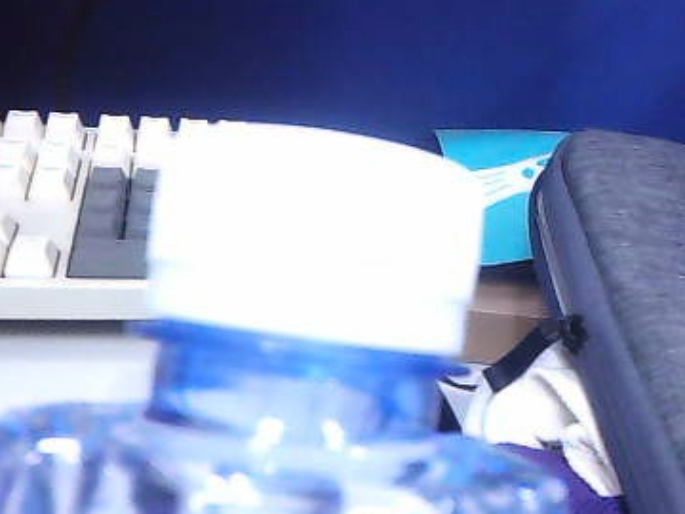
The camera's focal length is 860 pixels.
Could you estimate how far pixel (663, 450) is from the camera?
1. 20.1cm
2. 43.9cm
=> 1
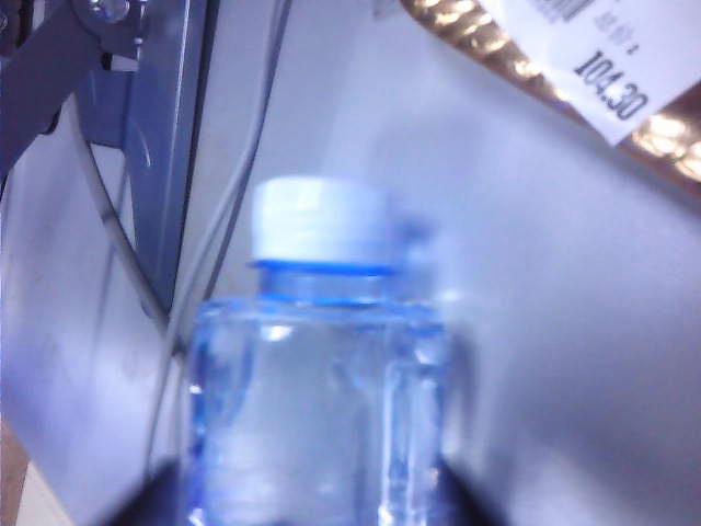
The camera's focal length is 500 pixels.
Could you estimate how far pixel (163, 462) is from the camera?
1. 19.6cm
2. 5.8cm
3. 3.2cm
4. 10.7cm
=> 1
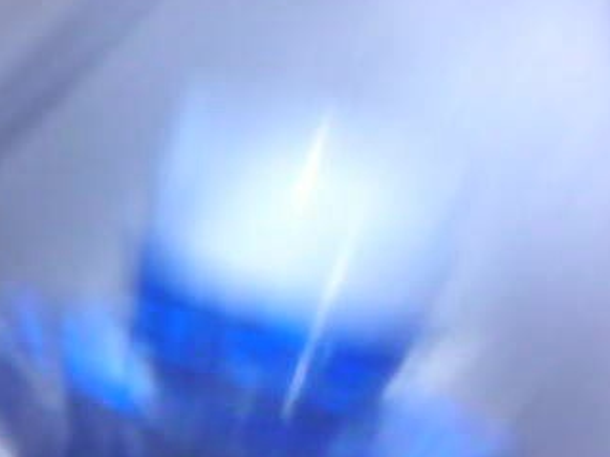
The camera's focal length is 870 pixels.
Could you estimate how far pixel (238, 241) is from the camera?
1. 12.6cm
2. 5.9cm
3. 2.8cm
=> 1
